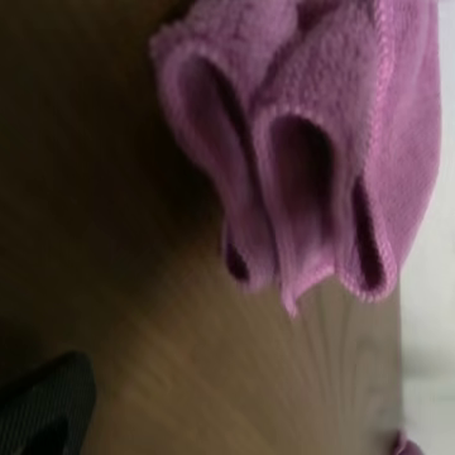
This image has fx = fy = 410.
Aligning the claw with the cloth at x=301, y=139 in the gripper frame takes one centimetre right and five centimetres up.
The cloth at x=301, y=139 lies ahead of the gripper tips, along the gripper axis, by four centimetres.
